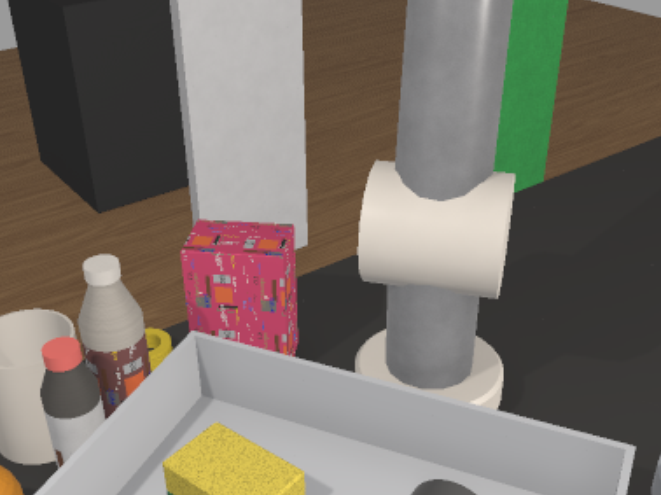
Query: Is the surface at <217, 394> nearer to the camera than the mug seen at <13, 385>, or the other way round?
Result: the mug seen at <13, 385>
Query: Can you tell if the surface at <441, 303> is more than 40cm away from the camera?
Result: yes
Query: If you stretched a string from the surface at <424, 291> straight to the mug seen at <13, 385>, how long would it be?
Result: 35.7cm
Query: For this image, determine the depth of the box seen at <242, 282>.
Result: 81.2cm
